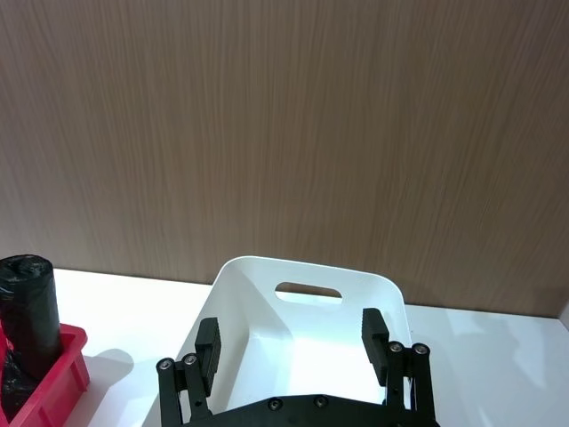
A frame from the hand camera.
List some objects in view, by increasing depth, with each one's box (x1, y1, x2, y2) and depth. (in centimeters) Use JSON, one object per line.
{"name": "black plastic bag roll", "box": [0, 255, 62, 420], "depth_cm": 29.7}
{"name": "red plastic basket", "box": [0, 325, 90, 427], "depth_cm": 32.0}
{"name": "white plastic bin", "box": [179, 256, 411, 414], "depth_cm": 43.8}

